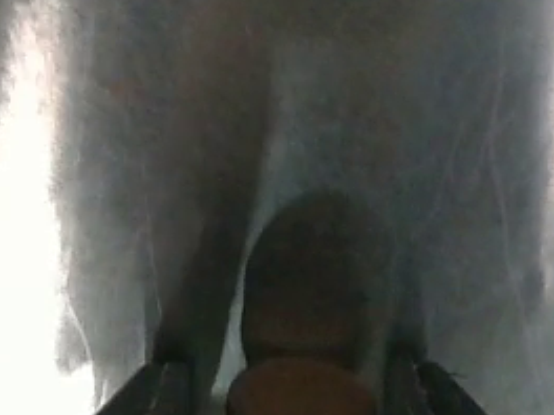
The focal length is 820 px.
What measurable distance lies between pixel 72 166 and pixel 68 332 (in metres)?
0.020

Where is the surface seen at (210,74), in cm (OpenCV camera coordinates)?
(-0.7, -1.4, 8.7)

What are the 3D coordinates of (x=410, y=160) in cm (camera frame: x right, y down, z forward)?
(1.4, -0.5, 8.9)

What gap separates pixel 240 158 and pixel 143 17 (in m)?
0.018

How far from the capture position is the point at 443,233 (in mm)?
92

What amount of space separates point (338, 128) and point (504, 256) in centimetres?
2.4

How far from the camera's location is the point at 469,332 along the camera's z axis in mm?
96

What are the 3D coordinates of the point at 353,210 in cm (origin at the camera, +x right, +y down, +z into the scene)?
(0.8, 0.0, 9.1)

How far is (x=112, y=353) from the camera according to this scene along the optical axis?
0.099 m

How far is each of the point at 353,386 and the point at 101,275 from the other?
31mm

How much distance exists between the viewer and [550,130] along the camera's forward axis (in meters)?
0.088

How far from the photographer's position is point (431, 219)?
91 millimetres

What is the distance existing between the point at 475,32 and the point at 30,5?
4.7cm

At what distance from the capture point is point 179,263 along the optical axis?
9.4cm

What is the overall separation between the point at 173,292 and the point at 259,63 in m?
0.028

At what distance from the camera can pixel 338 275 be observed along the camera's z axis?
0.307ft

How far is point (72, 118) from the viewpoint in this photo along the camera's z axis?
0.292ft

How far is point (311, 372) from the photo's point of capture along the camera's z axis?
0.307 feet
